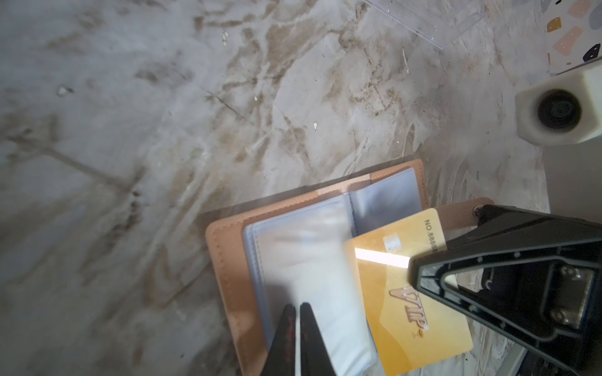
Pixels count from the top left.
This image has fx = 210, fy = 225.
In the wrist camera view, aligning the jaws with the gold credit card takes a move of seventy-one millimetres to the right and thirty-three millimetres down.
Only counting the approach direction, the gold credit card is forward of the fingertip plane by thirteen millimetres.
